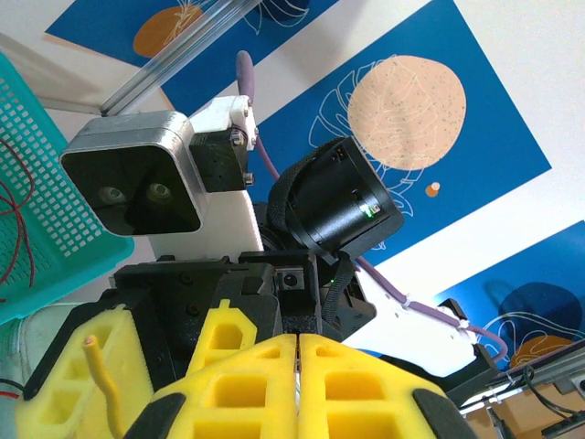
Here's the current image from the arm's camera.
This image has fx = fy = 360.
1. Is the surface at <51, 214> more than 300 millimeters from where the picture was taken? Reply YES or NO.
YES
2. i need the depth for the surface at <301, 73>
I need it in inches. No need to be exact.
31 inches
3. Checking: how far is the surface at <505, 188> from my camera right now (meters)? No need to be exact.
0.75 meters
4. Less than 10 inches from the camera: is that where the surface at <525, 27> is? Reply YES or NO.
NO
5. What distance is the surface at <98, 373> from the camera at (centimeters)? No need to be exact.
11 centimeters
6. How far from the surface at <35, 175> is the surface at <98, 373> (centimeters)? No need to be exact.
51 centimeters
